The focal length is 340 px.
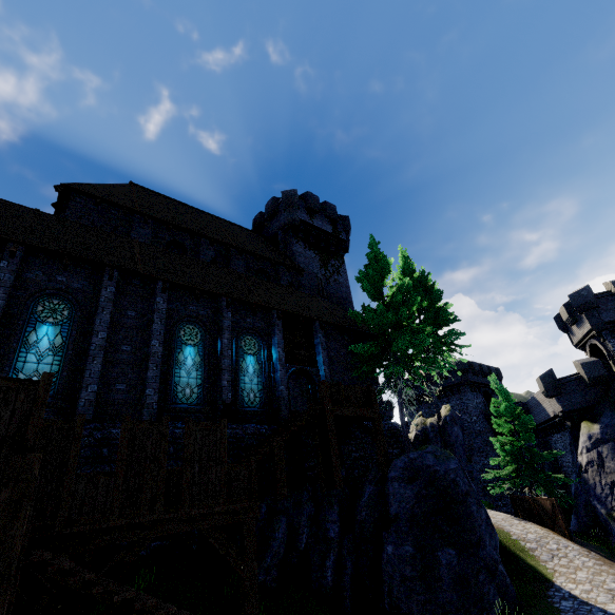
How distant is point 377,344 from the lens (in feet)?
61.3

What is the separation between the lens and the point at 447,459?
14.3m

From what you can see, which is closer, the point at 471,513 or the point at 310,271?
the point at 471,513

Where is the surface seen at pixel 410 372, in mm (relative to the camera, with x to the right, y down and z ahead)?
(5606, 3517, 18298)

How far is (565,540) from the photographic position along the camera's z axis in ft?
62.3

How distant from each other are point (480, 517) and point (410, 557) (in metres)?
3.43

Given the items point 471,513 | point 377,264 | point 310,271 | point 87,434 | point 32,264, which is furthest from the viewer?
point 310,271

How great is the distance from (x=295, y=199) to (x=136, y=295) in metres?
18.1

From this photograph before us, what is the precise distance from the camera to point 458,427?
66.2 ft

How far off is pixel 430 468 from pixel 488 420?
111 feet

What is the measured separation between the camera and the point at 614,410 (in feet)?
78.9

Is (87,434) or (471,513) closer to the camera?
(87,434)

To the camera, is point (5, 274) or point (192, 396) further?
point (192, 396)

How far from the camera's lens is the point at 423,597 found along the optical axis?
12430mm

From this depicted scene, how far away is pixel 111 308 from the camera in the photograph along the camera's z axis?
12.8 metres

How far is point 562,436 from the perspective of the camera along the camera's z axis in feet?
101

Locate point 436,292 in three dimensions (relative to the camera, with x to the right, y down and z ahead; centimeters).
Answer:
(905, -107, 2374)

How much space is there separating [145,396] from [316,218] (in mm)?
22160

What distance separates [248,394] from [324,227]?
62.6ft

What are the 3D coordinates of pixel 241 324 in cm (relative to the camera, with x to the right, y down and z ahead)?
(-331, 82, 1685)

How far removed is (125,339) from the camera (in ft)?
42.8

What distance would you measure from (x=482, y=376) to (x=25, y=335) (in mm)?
48569

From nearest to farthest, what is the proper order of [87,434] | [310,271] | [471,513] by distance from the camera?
[87,434], [471,513], [310,271]
